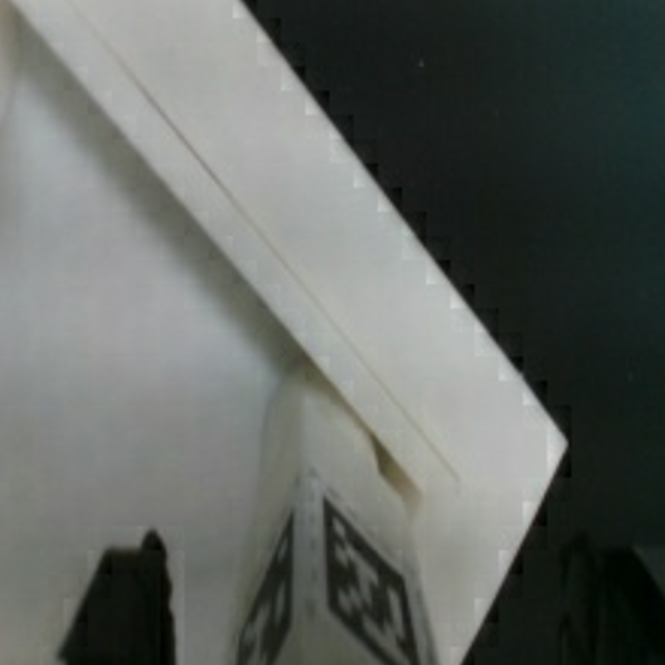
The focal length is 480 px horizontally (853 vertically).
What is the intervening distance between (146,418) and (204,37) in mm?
70

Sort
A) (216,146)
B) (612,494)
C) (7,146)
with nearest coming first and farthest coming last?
(216,146)
(7,146)
(612,494)

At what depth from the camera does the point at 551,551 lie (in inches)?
6.34

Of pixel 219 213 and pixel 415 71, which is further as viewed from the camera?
pixel 415 71

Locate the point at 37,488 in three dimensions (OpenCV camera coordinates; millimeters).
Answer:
(-88, 26, 143)

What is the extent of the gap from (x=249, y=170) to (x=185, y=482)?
66 mm

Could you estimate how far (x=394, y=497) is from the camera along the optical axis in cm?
11.7

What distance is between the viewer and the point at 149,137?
103 mm

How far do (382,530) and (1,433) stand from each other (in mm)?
113

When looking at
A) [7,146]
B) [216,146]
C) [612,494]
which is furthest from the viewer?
[612,494]

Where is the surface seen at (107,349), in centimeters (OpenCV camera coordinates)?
(-6.5, 0.3, 13.8)

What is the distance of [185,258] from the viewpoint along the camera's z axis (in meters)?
0.135

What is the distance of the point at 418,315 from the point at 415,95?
40mm

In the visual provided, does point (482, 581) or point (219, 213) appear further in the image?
point (482, 581)

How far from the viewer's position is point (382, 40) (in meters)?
0.131

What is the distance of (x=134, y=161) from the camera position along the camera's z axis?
0.425 ft

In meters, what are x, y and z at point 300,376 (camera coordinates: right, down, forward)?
(-0.009, 0.007, 0.134)

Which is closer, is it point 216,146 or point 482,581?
point 216,146

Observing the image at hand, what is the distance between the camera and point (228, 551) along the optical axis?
0.150 m

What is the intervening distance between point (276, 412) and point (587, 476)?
10.3cm

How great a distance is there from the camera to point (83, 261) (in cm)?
13.3

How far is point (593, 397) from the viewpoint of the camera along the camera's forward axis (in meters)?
0.153

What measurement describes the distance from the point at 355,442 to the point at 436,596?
0.034 m
